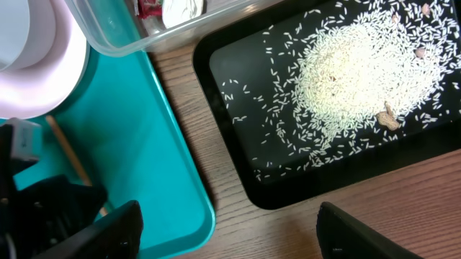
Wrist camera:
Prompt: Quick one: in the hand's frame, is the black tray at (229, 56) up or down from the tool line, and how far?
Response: Up by 0.038 metres

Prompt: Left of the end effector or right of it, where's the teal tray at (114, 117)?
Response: Left

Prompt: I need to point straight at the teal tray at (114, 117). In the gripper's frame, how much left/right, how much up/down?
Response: Left by 0.134 metres, down by 0.030 metres

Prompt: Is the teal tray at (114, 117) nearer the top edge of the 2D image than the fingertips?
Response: Yes

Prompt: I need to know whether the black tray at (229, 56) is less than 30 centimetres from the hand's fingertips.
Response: Yes

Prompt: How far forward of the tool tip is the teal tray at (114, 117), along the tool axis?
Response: 0.179 metres

